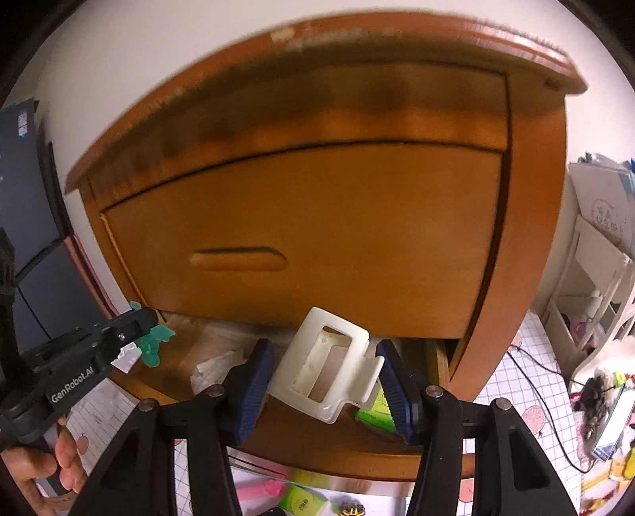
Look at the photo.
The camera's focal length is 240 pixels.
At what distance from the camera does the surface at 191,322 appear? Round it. ~34 cm
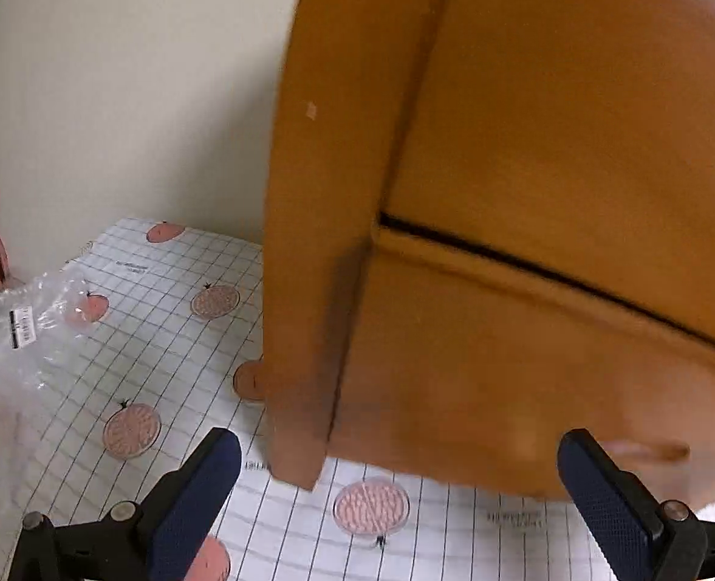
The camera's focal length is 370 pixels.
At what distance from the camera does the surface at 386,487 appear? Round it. ~34 cm
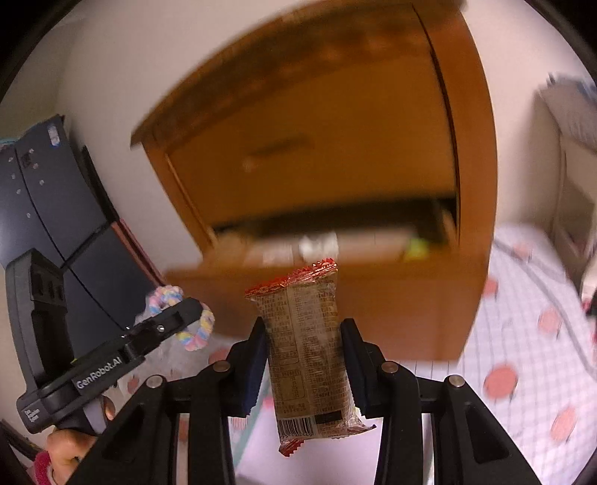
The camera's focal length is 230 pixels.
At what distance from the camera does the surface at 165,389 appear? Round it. ~6 cm
